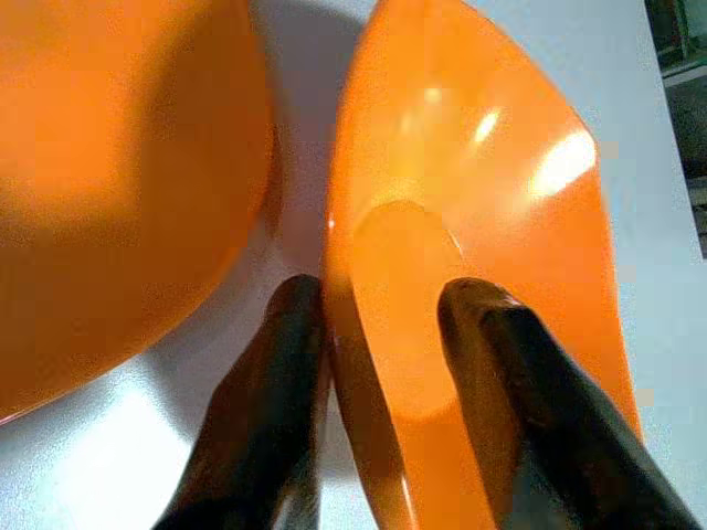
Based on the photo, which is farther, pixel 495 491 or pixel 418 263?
pixel 418 263

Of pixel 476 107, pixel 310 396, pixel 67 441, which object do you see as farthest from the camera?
pixel 476 107

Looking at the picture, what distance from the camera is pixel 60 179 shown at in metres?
0.106

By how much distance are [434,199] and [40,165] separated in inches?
5.44

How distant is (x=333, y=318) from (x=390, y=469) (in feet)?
0.093

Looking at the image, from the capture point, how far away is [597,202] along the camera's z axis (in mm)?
199

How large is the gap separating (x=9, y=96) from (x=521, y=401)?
12.4 cm

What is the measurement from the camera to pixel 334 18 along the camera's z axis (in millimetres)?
157

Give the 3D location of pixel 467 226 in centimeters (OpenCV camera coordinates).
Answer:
(5.1, -1.5, 20.1)

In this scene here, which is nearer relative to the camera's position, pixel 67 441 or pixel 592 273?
pixel 67 441

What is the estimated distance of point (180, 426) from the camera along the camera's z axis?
114 millimetres

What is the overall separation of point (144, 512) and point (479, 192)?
16.5 centimetres

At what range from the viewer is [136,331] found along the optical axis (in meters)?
0.101

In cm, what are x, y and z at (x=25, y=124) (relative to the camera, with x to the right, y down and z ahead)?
(-7.6, -3.2, 10.3)

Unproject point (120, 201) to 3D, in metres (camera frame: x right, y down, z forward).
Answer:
(-0.059, -0.015, 0.112)

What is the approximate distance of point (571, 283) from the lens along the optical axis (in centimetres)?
20.4

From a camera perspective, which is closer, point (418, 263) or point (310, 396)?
point (310, 396)

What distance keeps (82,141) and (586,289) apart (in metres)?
0.201

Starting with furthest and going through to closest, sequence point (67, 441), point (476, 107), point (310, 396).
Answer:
point (476, 107) > point (67, 441) > point (310, 396)

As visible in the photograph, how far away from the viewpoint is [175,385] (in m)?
0.114

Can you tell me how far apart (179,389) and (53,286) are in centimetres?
3.8

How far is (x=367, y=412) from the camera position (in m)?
0.079

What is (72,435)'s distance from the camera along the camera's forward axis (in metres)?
0.100
